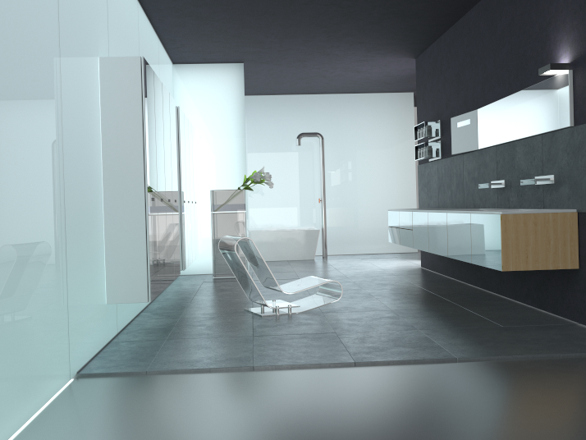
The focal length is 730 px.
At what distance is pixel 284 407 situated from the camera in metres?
4.40

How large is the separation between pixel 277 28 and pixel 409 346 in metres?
6.06

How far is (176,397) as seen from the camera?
4696 millimetres

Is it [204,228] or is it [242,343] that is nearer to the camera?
[242,343]

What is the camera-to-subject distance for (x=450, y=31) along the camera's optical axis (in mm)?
10847

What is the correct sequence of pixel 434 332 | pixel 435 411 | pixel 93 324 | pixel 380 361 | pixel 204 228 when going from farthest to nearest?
pixel 204 228 > pixel 434 332 > pixel 93 324 > pixel 380 361 > pixel 435 411

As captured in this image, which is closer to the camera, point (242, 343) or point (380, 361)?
point (380, 361)

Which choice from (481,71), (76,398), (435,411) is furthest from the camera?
(481,71)

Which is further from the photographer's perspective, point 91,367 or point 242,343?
point 242,343

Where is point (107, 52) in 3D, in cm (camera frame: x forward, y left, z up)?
(694, 177, 161)

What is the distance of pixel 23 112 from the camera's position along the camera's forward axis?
4.28m

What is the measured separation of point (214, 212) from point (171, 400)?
773cm

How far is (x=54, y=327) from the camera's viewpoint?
483cm

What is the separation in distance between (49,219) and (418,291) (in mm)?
6050

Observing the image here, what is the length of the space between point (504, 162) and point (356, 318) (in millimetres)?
2771

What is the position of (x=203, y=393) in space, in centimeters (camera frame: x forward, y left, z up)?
(478, 58, -114)

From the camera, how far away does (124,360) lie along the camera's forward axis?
5794 millimetres

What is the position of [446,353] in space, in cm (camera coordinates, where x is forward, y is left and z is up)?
(573, -121, -105)

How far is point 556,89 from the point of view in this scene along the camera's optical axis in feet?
23.3

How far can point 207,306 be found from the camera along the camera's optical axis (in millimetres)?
8830

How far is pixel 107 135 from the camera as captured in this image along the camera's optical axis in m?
6.51

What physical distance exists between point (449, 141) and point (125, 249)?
6.19 m

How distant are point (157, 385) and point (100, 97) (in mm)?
2789
